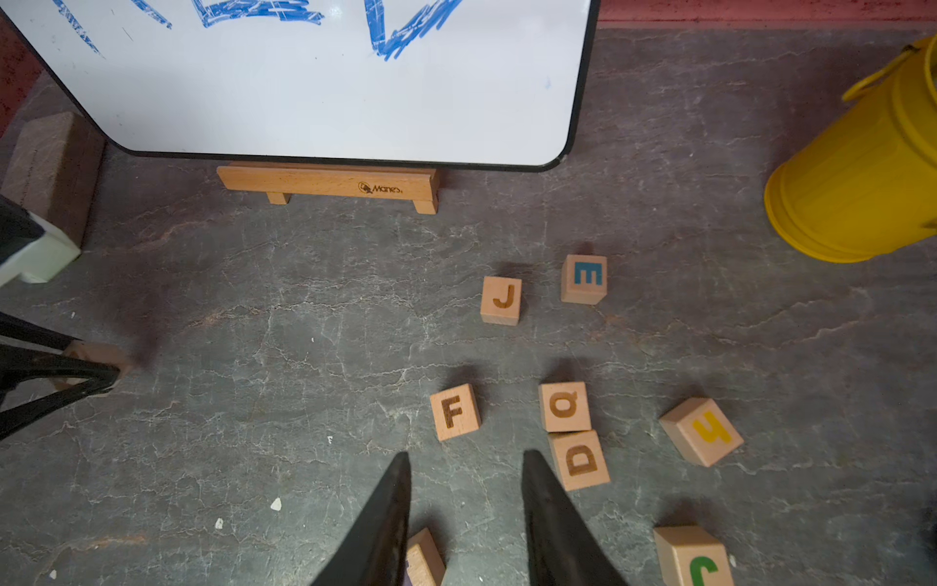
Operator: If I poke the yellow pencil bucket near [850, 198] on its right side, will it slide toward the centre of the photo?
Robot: Yes.
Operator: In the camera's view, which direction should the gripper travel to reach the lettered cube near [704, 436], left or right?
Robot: Right.
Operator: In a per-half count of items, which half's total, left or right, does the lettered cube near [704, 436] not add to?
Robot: Left.
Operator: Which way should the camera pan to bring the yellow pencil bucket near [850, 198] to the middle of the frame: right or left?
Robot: Right.
